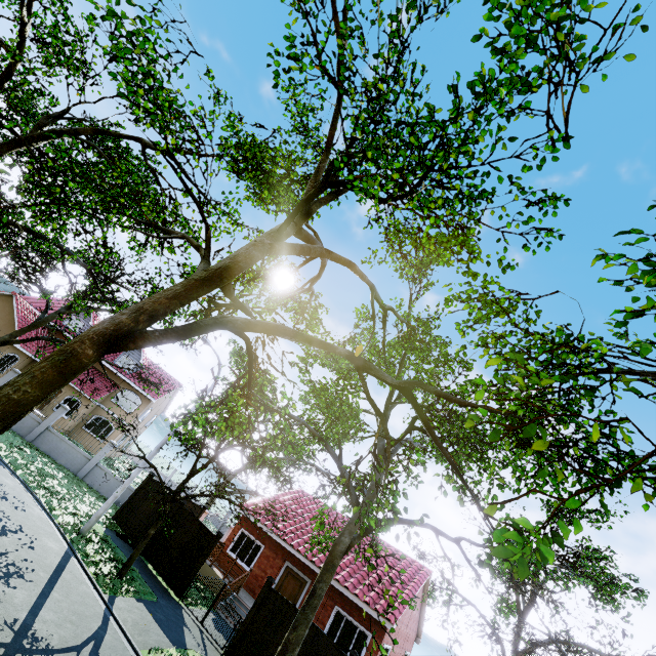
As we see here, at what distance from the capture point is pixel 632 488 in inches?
107

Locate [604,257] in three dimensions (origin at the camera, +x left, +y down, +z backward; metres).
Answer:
(-3.18, -0.81, -3.78)

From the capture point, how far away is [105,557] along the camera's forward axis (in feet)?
40.6

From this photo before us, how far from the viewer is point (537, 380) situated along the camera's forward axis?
9.02 feet

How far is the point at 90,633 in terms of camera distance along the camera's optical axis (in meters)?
8.20

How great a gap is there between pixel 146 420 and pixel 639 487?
4077 centimetres

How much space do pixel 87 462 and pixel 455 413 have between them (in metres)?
21.8

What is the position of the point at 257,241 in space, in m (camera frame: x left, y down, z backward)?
(1.38, -1.71, -6.46)

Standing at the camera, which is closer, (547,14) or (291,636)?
(547,14)

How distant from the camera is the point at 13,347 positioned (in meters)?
24.7

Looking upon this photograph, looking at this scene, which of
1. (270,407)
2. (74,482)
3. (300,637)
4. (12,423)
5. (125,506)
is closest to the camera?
(12,423)

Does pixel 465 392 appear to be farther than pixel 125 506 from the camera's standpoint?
No

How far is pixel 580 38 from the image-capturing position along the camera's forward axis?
13.7ft

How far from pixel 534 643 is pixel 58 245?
22.4 m

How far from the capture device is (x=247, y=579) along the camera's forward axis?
58.7 feet

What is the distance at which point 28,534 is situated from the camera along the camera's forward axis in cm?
1040

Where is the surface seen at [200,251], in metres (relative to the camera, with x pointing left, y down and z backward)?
(3.22, -1.93, -8.28)

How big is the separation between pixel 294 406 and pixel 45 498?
44.1ft

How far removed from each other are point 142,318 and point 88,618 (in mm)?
9297

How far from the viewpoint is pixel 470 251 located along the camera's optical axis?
6.80 meters

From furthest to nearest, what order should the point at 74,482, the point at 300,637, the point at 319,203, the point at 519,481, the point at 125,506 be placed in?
the point at 74,482, the point at 125,506, the point at 300,637, the point at 319,203, the point at 519,481

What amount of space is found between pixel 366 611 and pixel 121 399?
88.6 feet

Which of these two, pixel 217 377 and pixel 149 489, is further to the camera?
pixel 149 489
